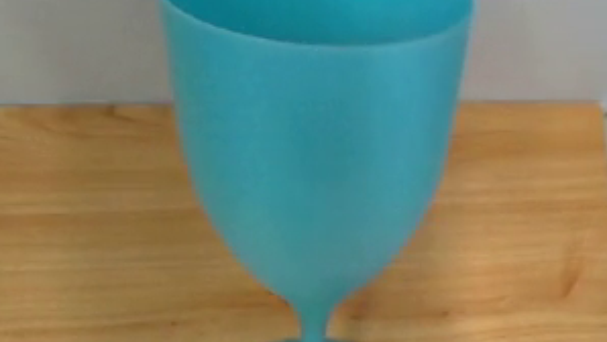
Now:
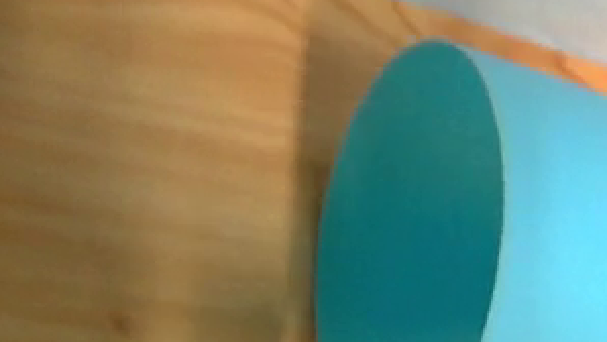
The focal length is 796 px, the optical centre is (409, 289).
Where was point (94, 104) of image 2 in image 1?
out of view
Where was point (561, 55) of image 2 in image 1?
[113, 107]
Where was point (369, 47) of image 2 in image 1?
out of view
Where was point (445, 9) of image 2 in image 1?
[14, 103]
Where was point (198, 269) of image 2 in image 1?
out of view
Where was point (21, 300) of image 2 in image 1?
out of view
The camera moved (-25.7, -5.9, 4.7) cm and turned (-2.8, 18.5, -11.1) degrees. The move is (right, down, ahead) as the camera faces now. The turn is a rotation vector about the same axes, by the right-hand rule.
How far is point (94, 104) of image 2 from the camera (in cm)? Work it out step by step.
Same point in image 1: out of view, so can't triangulate
Estimated depth ~ 17.5 cm
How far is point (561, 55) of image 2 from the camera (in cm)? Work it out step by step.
Same point in image 1: (113, 107)
Lens distortion: small
Corrected for the turn = (113, 107) rotated by (2.8, -18.5, 11.1) degrees = (-181, -68)
Shift in x = -181 - 561 = -742 px
Pixels from centre = -181 - 409 = -590 px
Depth = (focal length * move right - pixels from centre * move ahead) / shift = (796 * (-25.7) - (-590) * 4.7) / (-742) = (-20457.2 - (-2773)) / (-742) = -17684.2 / (-742) = 23.8 cm
